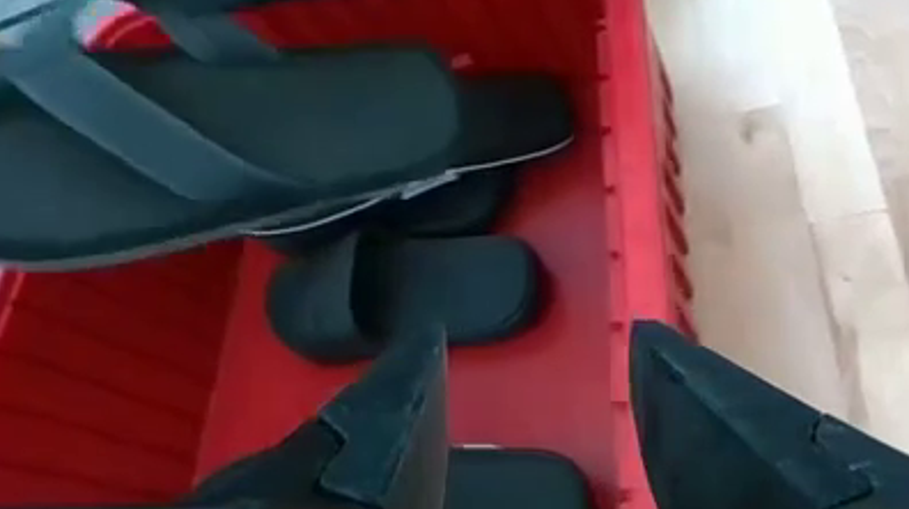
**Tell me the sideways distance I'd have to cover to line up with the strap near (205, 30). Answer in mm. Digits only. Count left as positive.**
138

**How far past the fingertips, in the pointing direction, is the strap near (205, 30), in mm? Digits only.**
268

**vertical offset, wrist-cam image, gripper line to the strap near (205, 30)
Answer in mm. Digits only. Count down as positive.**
-17

